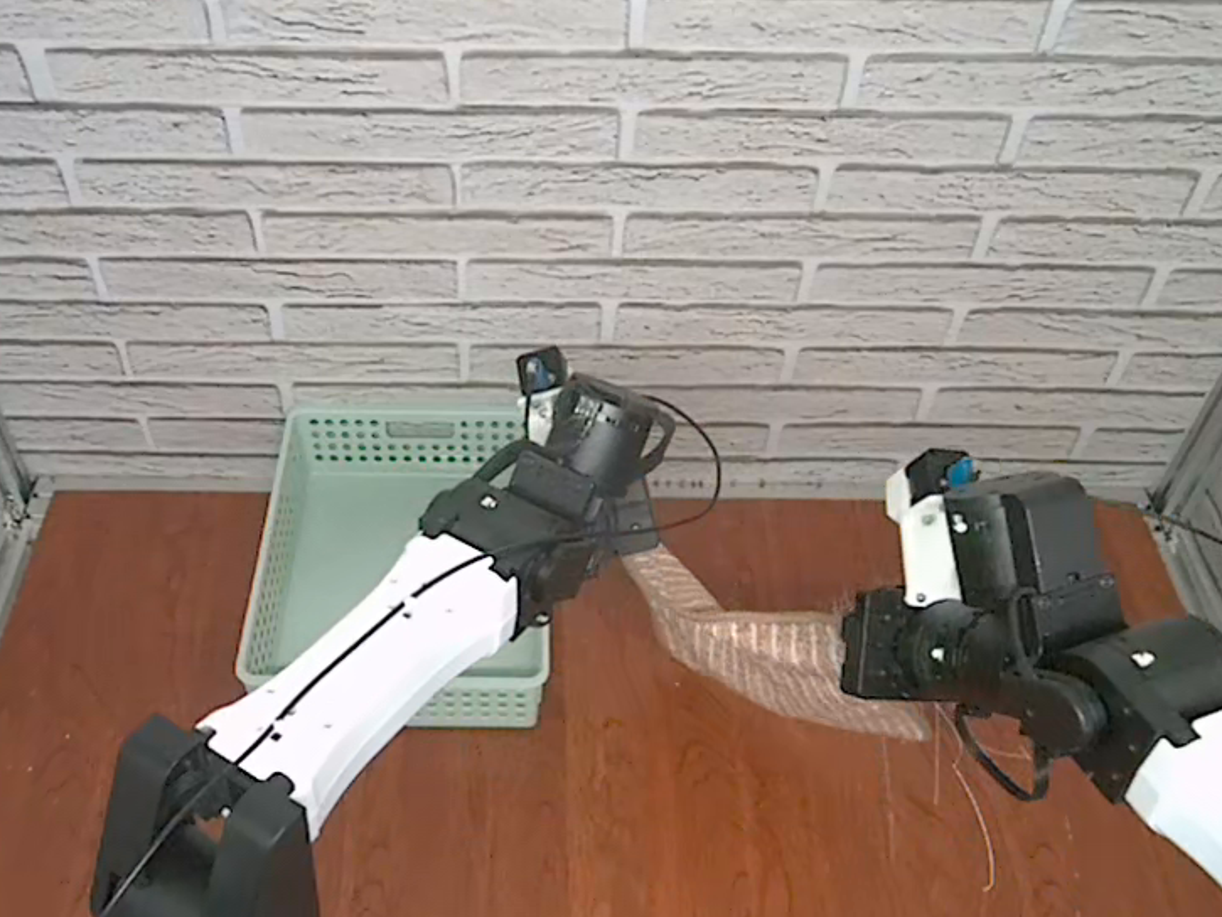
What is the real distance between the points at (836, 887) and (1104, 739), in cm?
44.7
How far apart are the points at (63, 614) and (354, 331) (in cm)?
37.8
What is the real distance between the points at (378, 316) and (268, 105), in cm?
21.3
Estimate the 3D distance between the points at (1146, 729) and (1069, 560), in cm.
10.1
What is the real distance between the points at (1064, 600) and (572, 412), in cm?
28.2
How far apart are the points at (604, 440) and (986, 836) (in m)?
0.519
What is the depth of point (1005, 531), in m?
0.600
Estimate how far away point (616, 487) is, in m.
0.729
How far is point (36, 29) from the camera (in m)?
0.912
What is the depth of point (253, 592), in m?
1.044
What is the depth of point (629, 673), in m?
1.095
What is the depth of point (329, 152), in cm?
98.7
